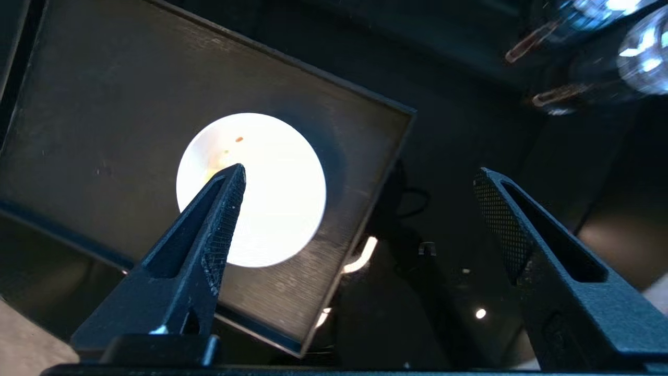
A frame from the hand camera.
Input: What distance separates pixel (x=327, y=207) from the camera in inches? Roughly is fine. Number only.
Output: 12
Input: So how far away from us is pixel (x=622, y=160) in this picture in inches? Roughly is fine. Number only.
Output: 11
Input: Taking depth into account, what's the distance between pixel (x=318, y=303) and pixel (x=622, y=160) in inches? Roughly is fine. Number only.
Output: 12
Input: What's the distance to pixel (x=128, y=120) from the camera position in inches? Roughly is fine. Number only.
Output: 13
